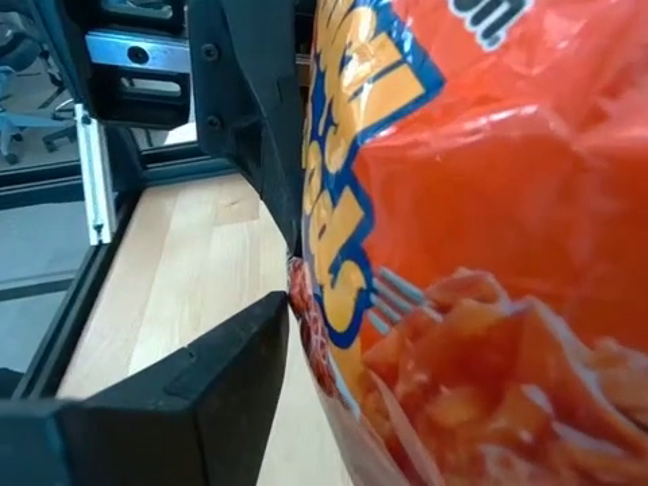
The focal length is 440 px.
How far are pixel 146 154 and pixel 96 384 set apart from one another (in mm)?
317

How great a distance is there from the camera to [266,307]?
3.82 inches

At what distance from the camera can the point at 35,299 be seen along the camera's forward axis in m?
1.501

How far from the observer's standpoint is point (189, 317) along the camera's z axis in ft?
1.168

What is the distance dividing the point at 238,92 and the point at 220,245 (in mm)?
303

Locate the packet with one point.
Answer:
(517, 243)

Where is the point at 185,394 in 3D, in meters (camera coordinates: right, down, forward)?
(-0.019, 0.021, 0.061)

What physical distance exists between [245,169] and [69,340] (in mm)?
280

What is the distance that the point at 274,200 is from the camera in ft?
0.411

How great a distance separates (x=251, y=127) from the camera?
0.145 m

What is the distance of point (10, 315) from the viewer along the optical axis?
4.753ft

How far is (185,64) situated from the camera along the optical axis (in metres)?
0.148

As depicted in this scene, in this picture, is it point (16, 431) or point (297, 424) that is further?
point (297, 424)

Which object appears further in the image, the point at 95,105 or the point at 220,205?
the point at 220,205

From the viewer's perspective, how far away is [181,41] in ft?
0.471

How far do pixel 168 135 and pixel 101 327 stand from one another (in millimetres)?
343

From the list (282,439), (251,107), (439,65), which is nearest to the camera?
(439,65)

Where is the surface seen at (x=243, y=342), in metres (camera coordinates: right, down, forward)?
(-0.014, 0.017, 0.078)
